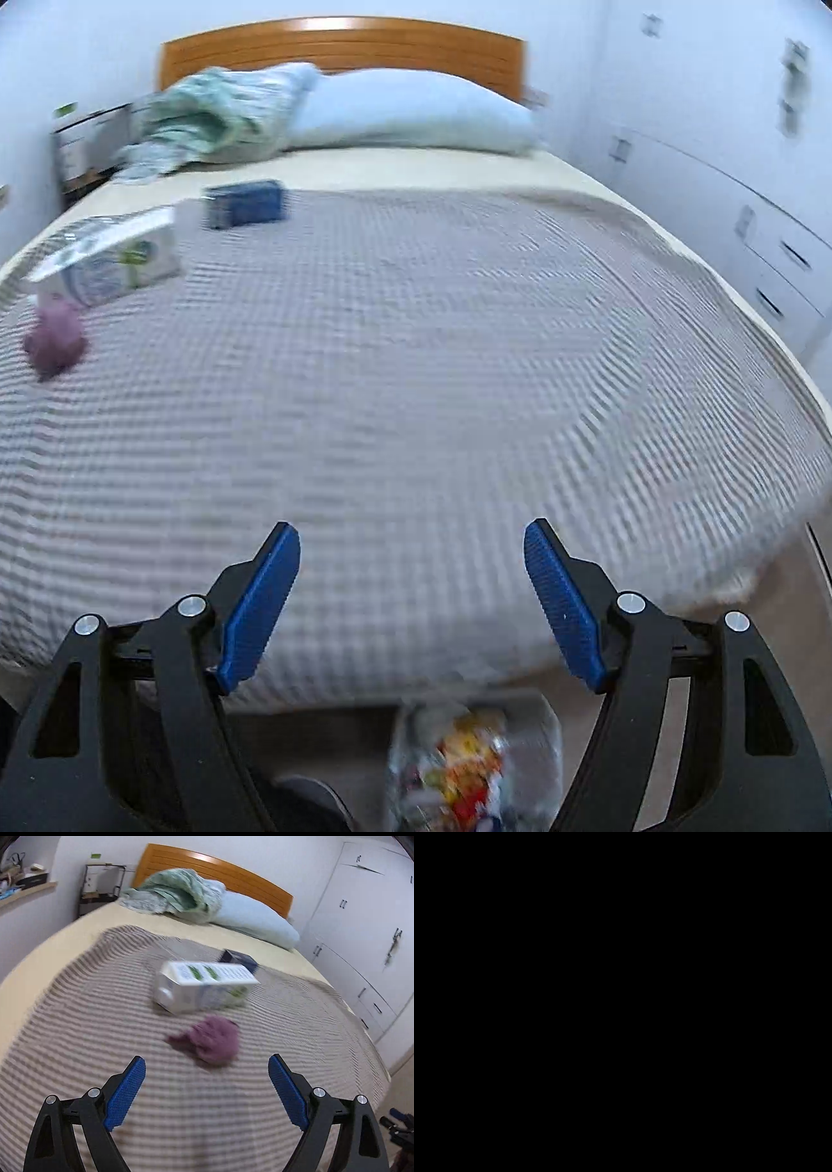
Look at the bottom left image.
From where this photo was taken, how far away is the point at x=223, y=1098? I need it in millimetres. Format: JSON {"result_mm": 202}
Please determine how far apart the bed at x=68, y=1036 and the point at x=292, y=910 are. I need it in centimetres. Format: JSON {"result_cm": 239.8}
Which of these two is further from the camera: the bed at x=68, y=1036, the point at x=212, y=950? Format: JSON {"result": "point at x=212, y=950"}
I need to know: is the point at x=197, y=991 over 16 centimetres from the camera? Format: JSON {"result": true}
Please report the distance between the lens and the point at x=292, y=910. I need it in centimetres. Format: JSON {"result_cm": 177.6}
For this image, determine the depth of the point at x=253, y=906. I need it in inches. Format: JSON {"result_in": 45.6}
